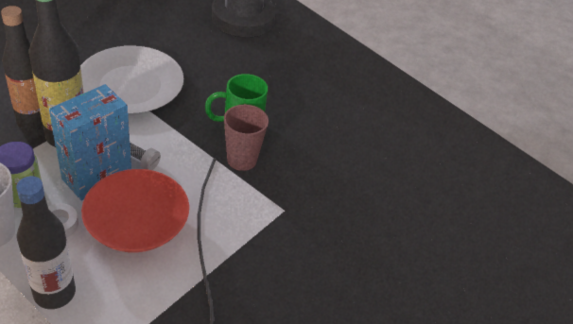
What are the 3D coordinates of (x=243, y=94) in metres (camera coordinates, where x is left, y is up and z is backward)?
(0.080, 0.124, -1.221)

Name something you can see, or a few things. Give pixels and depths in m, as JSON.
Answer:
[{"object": "box", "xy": [91, 138], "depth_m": 0.994}, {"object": "bottle", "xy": [53, 58], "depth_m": 1.007}, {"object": "bowl", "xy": [135, 210], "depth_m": 1.063}]

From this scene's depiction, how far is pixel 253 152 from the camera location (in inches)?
44.38

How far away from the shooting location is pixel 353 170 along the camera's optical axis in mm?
1192

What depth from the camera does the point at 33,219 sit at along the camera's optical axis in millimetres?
804

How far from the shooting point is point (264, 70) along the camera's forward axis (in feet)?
4.47

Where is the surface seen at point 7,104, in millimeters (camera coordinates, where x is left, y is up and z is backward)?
(518, 107, -1203)

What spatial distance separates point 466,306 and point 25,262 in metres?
0.65

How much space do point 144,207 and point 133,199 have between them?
0.02 m

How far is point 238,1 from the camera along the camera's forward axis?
140.1 centimetres

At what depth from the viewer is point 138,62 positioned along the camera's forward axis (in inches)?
51.94

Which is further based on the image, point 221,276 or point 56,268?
point 221,276

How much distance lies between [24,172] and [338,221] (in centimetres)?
50.7

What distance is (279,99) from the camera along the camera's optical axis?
1304 mm

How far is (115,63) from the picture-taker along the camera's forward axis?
1308 mm

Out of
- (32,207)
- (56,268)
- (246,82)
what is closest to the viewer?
(32,207)

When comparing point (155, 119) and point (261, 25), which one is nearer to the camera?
point (155, 119)

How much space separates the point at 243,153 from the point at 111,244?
0.27 metres
